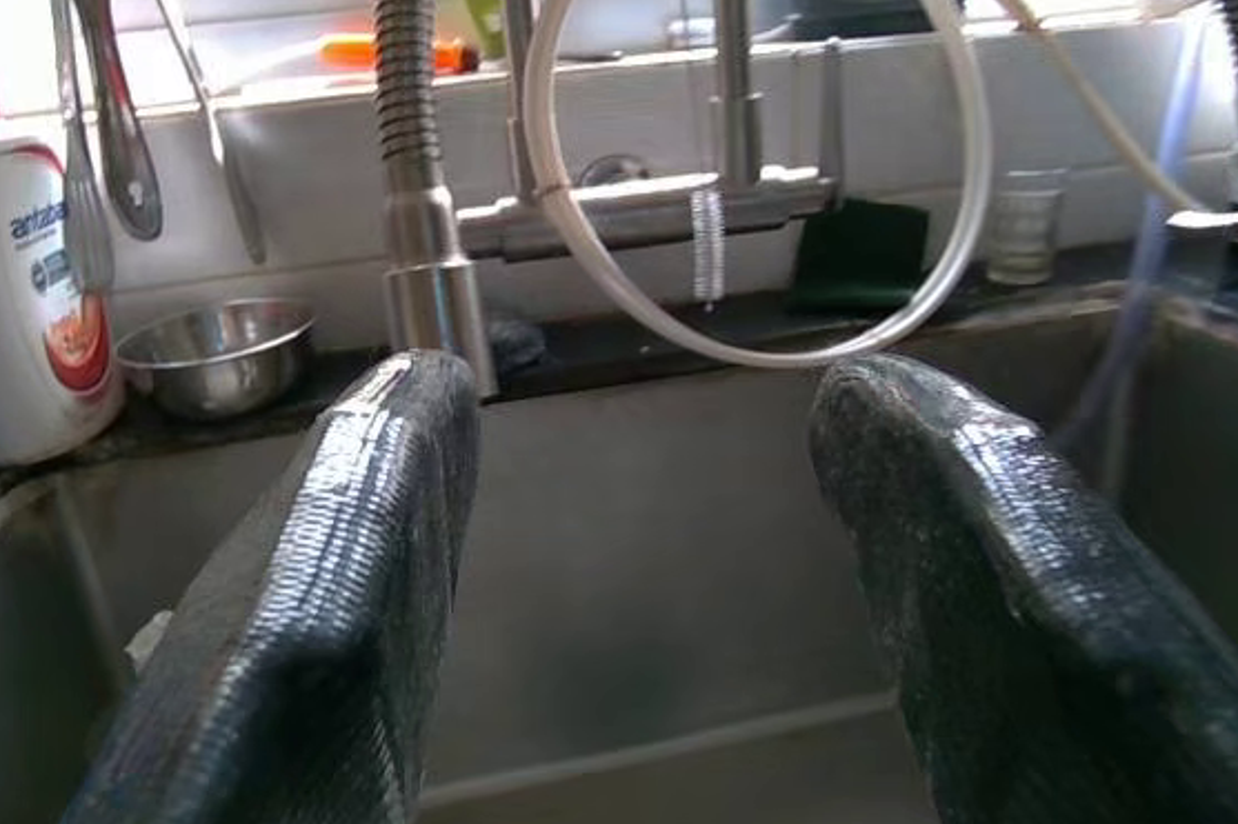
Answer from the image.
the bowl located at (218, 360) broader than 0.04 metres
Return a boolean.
true

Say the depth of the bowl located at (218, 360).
Close to 380 millimetres.

